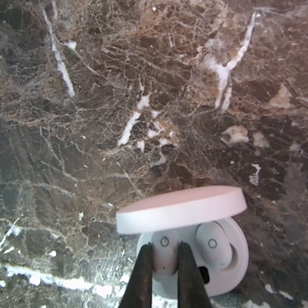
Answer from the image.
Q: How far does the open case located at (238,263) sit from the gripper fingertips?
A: Around 40 millimetres to the open case located at (238,263).
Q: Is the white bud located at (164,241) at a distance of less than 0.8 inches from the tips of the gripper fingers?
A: yes
